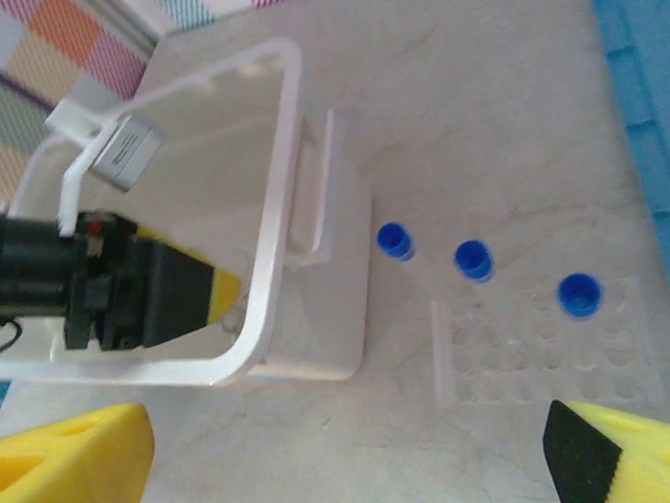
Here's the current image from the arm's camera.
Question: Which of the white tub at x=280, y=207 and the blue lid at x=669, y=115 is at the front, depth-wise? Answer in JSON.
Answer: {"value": "white tub"}

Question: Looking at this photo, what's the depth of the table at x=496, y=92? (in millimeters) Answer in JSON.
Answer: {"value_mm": 417}

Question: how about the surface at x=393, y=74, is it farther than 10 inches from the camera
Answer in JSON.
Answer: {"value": true}

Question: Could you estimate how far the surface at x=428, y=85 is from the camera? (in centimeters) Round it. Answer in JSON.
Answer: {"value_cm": 46}

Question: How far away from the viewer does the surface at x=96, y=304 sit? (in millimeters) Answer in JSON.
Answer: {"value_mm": 233}

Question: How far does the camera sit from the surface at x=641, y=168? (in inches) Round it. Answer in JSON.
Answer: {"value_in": 13}

